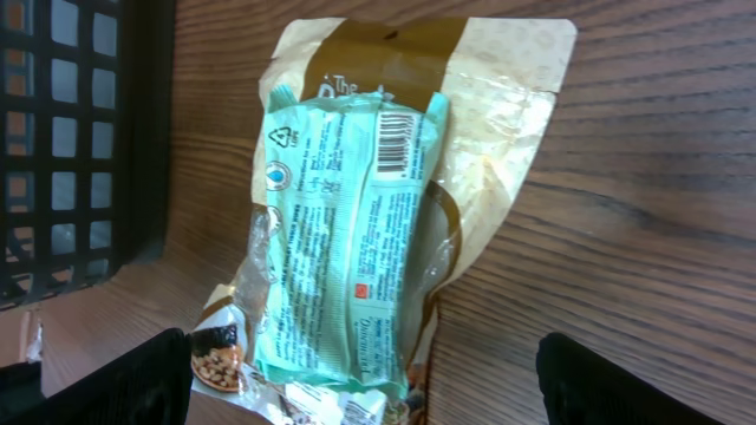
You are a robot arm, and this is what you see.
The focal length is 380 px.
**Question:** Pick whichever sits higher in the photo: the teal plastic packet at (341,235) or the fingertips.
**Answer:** In the photo, the teal plastic packet at (341,235) appears higher than the fingertips.

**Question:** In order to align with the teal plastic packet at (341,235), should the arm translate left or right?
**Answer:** Left, no doubt.

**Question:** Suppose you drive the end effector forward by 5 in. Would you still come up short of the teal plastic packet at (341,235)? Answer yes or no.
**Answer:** no

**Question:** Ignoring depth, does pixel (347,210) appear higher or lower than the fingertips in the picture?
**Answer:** Pixel (347,210) is higher in the picture.

